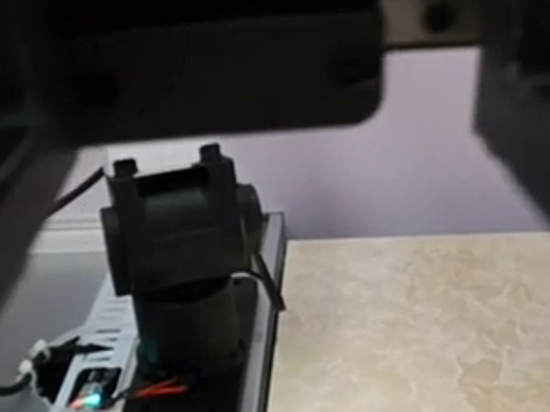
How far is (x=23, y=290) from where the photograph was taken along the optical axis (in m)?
0.716

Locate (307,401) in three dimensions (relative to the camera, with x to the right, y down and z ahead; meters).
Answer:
(0.019, 0.118, 0.564)

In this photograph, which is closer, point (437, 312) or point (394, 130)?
point (437, 312)

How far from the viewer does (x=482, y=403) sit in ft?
1.795

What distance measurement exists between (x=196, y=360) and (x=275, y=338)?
3.17 inches

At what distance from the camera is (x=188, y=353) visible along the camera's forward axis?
1.845 ft

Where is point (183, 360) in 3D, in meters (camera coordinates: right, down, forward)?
(-0.056, 0.093, 0.565)

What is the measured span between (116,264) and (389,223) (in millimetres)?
334

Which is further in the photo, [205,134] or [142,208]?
[142,208]

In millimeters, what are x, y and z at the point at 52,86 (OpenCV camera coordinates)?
(-31, -17, 133)

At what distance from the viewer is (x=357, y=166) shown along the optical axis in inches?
30.67

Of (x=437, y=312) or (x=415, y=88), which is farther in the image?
(x=415, y=88)

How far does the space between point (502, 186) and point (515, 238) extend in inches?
2.54

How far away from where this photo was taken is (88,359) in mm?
626

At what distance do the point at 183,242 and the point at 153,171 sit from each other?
4.1 cm

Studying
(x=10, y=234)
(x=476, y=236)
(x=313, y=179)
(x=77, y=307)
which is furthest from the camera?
(x=313, y=179)

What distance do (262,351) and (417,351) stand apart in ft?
0.327

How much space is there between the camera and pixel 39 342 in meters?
0.625

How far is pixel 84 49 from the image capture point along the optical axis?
0.452 feet

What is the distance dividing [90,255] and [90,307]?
81 mm

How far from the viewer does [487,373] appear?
0.574m

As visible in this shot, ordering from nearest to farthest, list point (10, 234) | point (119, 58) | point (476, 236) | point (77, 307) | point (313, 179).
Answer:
1. point (10, 234)
2. point (119, 58)
3. point (77, 307)
4. point (476, 236)
5. point (313, 179)

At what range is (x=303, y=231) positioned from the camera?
808 millimetres
